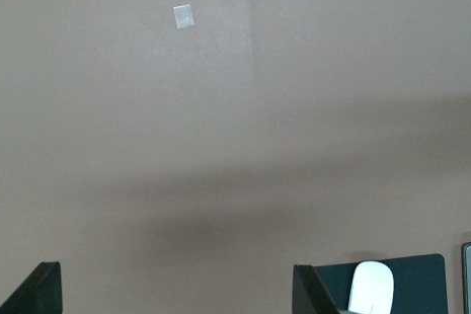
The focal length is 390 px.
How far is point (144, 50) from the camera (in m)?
0.55
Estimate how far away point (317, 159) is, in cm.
56.3
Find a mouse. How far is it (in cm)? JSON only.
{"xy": [373, 288], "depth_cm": 56.0}
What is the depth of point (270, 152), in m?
0.56
